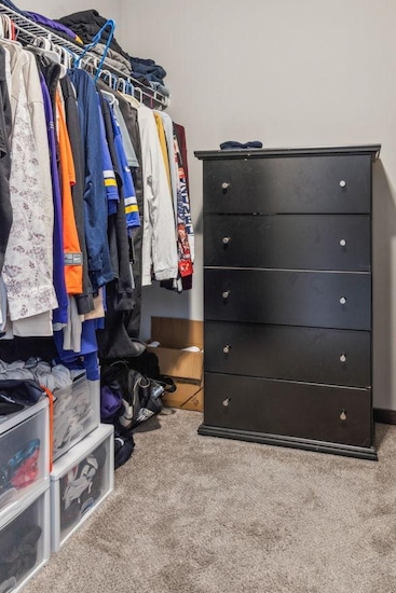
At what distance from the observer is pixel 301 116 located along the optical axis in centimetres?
274

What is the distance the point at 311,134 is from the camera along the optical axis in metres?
2.74

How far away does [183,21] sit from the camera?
2.86 metres

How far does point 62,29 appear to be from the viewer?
1.89m

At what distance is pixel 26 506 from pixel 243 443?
1174mm

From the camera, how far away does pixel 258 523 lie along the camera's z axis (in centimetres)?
197

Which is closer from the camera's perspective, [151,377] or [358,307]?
[358,307]

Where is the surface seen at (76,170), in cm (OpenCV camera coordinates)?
(-41, -43, 171)

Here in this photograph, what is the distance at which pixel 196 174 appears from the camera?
3010mm

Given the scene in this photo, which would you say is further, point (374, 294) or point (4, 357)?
point (374, 294)

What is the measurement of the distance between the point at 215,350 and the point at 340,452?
28.6 inches

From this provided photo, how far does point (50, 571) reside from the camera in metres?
1.74

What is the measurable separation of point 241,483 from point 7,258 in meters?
1.35

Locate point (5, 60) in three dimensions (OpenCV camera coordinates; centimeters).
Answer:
(-56, -69, 142)

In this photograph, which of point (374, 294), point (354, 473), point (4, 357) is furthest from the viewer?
point (374, 294)

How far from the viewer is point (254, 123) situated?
2829 mm

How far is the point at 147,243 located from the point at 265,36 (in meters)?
1.47

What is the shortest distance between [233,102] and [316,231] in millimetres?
1019

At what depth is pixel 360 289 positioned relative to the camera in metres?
2.34

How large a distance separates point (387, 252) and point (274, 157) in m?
0.87

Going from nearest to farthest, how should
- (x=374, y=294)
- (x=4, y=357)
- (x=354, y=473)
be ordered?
(x=4, y=357) < (x=354, y=473) < (x=374, y=294)

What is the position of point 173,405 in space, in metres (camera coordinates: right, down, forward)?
(-0.14, 0.59, 3.04)
